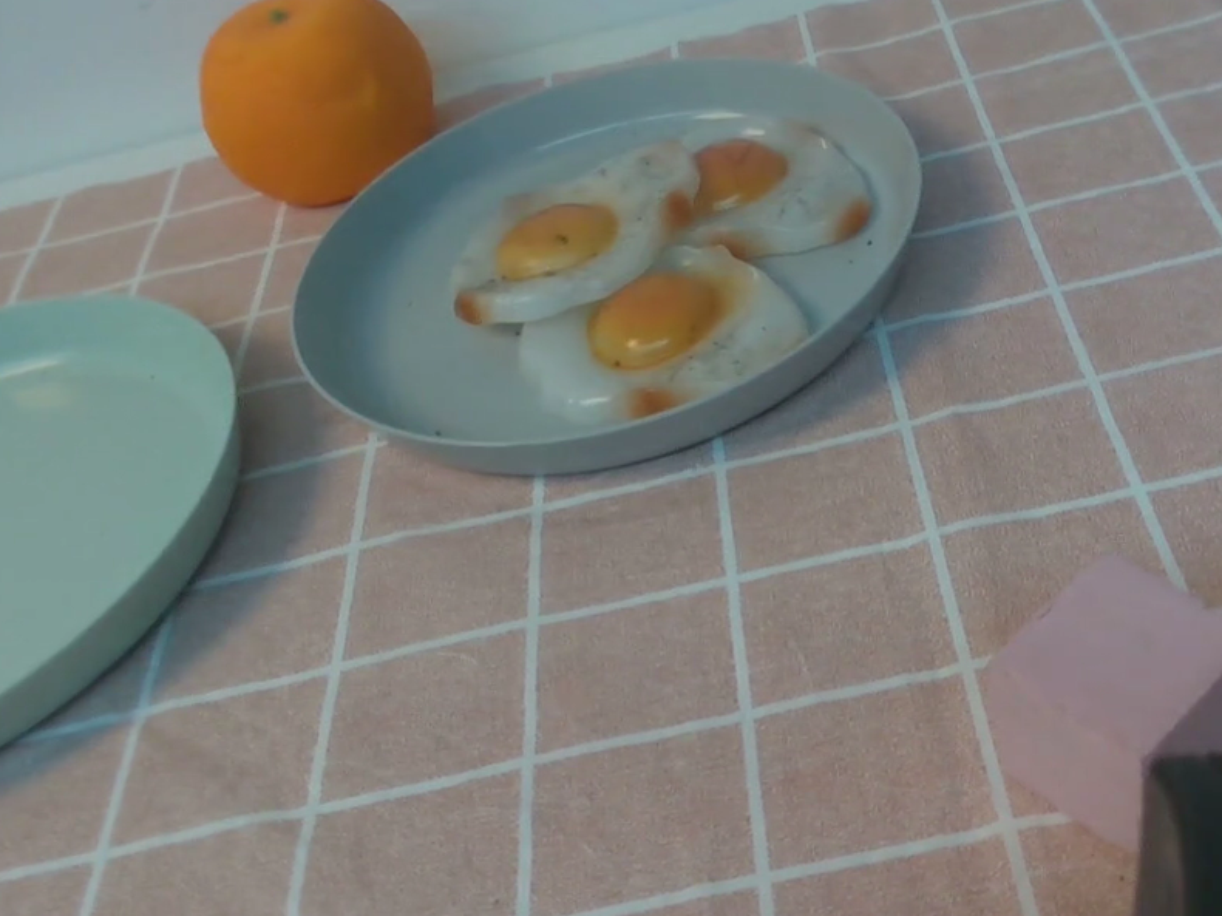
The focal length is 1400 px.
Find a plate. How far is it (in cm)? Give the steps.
Pixel: (416, 369)
Endpoints: (297, 352), (917, 190)
Apparent size = sqrt((917 - 297)^2 + (352 - 190)^2) = 641 px
True size ≈ 18.3 cm
Distance = focal length * true size / apparent size = 1400 * 18.3 / 641 = 40.0 cm
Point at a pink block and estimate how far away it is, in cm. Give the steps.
Pixel: (1122, 678)
Endpoints: (1029, 786), (1216, 611)
Apparent size = sqrt((1216 - 1029)^2 + (786 - 611)^2) = 256 px
True size ≈ 4.8 cm
Distance = focal length * true size / apparent size = 1400 * 4.8 / 256 = 26.2 cm
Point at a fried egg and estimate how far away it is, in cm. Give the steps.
Pixel: (697, 323)
Endpoints: (543, 401), (771, 280)
Apparent size = sqrt((771 - 543)^2 + (401 - 280)^2) = 258 px
True size ≈ 7.1 cm
Distance = focal length * true size / apparent size = 1400 * 7.1 / 258 = 38.5 cm
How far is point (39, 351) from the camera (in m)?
0.45
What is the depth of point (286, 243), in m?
0.48
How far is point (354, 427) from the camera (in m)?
0.40
